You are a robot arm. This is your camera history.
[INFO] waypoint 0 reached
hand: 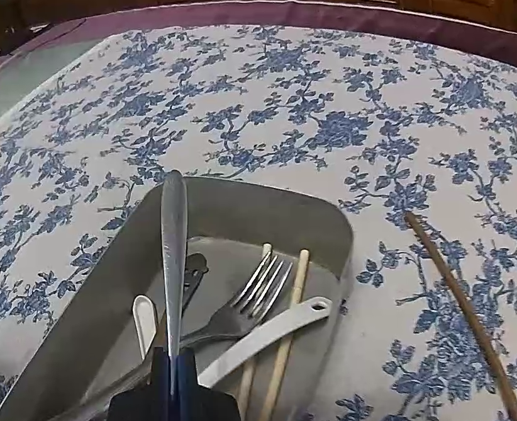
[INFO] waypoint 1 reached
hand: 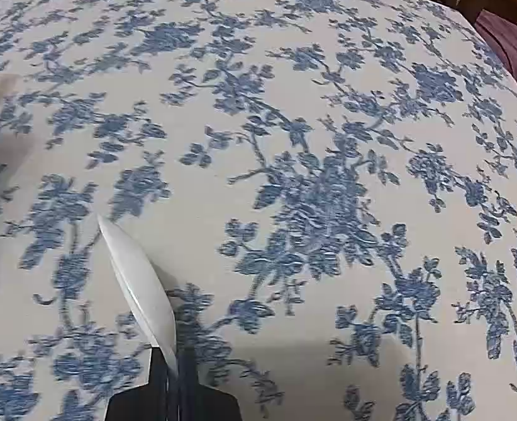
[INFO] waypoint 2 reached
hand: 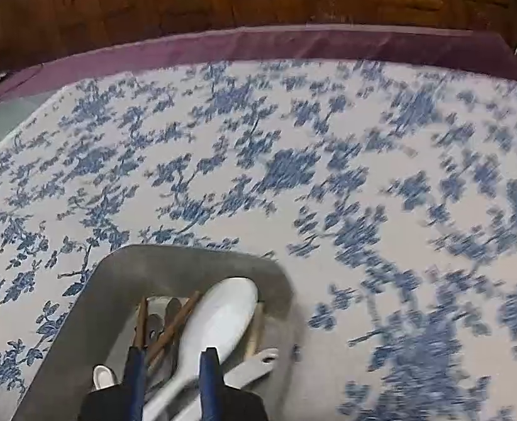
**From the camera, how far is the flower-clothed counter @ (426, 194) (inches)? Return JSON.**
{"estimate_in": 12.3}

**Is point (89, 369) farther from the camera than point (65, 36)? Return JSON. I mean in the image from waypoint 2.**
{"estimate": false}

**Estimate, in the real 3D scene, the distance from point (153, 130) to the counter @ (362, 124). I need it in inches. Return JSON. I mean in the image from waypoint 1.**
{"estimate_in": 5.2}

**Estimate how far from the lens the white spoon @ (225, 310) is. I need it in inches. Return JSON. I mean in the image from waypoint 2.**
{"estimate_in": 8.5}

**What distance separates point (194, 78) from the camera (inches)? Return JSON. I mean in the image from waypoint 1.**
{"estimate_in": 10.3}

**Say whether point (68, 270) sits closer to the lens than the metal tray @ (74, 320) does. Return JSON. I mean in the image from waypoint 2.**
{"estimate": false}

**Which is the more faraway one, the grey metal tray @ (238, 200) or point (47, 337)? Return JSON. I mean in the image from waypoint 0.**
{"estimate": "grey metal tray @ (238, 200)"}

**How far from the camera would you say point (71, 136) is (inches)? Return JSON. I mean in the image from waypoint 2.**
{"estimate_in": 19.4}

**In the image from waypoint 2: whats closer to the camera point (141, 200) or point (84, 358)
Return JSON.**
{"estimate": "point (84, 358)"}

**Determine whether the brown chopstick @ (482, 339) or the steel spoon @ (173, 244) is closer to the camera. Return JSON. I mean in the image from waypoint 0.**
{"estimate": "steel spoon"}

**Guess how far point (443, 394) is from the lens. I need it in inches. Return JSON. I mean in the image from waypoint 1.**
{"estimate_in": 5.6}

